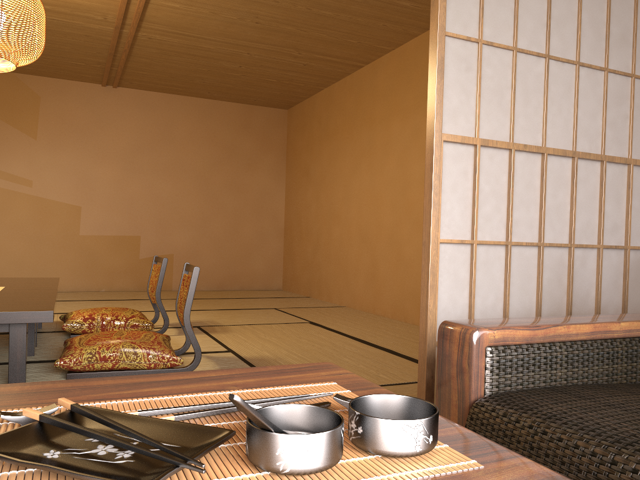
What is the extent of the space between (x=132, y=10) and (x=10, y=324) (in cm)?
304

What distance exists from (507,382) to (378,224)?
4.25m

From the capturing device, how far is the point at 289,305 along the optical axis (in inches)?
231

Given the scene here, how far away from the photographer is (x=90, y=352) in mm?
2630

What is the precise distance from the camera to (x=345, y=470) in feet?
1.51

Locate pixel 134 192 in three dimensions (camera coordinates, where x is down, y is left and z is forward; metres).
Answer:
(-0.72, 2.30, 6.87)

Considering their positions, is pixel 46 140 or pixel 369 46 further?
pixel 46 140

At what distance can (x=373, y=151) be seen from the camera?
548 cm

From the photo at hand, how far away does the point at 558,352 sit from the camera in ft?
3.94

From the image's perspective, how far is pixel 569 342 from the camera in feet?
4.02

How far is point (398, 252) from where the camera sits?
5028 millimetres

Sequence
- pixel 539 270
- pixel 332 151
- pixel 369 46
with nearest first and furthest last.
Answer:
pixel 539 270, pixel 369 46, pixel 332 151

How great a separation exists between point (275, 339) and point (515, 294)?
163cm

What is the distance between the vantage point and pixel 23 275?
6.39 meters

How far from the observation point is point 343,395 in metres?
0.69

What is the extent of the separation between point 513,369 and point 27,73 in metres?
6.76

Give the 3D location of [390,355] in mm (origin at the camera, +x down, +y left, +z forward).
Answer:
(647, -436, 3438)

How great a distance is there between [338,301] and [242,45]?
281 cm

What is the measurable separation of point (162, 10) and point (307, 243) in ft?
10.8

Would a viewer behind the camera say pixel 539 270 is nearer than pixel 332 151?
Yes

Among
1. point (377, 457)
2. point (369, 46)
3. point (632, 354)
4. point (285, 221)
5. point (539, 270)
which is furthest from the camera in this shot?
point (285, 221)

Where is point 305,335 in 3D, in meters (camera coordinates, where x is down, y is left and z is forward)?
(0.62, 0.10, 4.06)

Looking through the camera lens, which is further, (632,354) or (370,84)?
(370,84)
